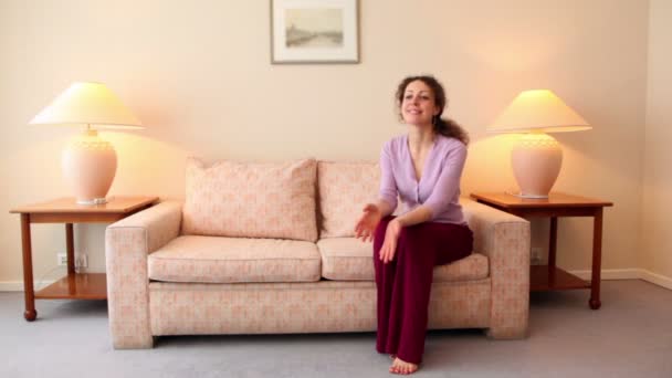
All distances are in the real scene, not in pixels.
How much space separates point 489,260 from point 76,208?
1.97 meters

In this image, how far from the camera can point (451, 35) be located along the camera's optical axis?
303 cm

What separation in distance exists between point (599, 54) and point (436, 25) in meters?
1.05

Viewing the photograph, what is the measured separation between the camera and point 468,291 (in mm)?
2213

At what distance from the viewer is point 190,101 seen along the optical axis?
9.75 ft

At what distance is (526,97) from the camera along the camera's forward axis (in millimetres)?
2787

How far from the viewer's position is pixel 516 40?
306cm

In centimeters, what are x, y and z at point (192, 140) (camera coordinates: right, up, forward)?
(-86, 29, 299)

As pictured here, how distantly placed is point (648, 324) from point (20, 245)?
3468mm

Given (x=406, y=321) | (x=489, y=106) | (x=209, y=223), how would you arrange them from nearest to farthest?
(x=406, y=321) → (x=209, y=223) → (x=489, y=106)

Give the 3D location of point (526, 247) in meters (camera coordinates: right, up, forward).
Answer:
(0.85, -0.26, 2.23)

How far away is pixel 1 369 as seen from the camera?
6.47 feet

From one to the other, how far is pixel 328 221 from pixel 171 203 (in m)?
0.88

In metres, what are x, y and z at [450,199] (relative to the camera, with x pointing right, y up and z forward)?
(0.49, -0.04, 2.12)

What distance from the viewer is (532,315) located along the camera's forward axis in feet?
8.55

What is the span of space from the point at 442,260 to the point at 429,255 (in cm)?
15

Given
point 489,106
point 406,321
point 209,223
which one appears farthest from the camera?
point 489,106

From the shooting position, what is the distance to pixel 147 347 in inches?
85.4

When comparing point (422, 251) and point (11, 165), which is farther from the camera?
point (11, 165)

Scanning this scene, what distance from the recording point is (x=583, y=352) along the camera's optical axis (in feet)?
7.00

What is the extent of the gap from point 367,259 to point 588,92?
6.39ft

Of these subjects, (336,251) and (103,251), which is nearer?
(336,251)

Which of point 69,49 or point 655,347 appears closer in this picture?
point 655,347
